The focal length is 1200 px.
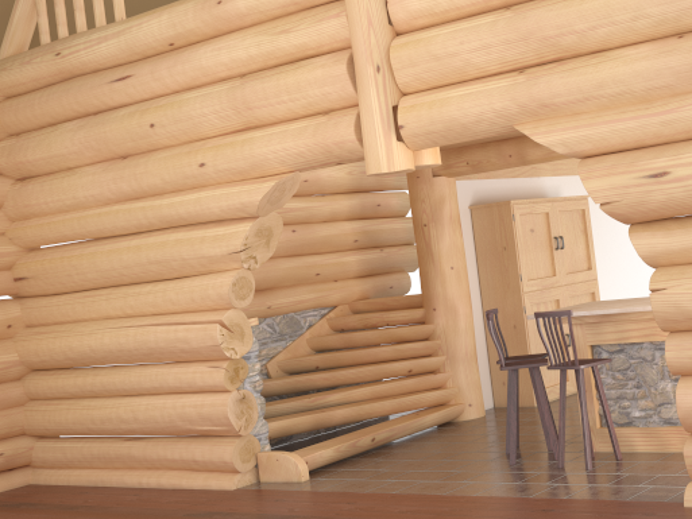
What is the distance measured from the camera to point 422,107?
9.26 m

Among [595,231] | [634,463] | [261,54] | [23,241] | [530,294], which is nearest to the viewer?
[634,463]

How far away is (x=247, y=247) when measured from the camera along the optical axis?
35.7 feet

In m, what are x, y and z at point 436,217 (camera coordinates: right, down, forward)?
(1.02, -0.47, 13.42)

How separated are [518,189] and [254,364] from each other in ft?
16.6

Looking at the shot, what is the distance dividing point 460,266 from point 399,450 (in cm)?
257

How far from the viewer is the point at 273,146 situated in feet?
33.9

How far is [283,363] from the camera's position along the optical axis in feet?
43.6

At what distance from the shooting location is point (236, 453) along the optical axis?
11004 millimetres

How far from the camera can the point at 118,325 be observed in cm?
1190

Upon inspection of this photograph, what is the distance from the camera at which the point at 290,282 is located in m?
13.5

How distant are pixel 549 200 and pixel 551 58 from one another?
19.2 ft

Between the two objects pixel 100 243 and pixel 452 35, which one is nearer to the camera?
pixel 452 35

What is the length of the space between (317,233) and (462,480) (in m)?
4.65

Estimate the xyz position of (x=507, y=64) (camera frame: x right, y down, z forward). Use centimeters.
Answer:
(120, -146, 882)

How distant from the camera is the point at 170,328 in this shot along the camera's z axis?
37.1ft

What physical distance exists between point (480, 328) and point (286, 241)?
2.54 metres

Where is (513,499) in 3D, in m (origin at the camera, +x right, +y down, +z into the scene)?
(1.26, 1.81, 8.94)

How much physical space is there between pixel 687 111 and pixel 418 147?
237 centimetres

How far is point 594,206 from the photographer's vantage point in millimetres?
16361

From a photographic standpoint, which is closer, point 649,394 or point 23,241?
point 649,394

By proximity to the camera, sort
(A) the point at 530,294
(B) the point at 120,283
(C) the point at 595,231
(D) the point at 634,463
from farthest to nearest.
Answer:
(C) the point at 595,231
(A) the point at 530,294
(B) the point at 120,283
(D) the point at 634,463

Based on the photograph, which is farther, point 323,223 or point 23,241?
point 323,223
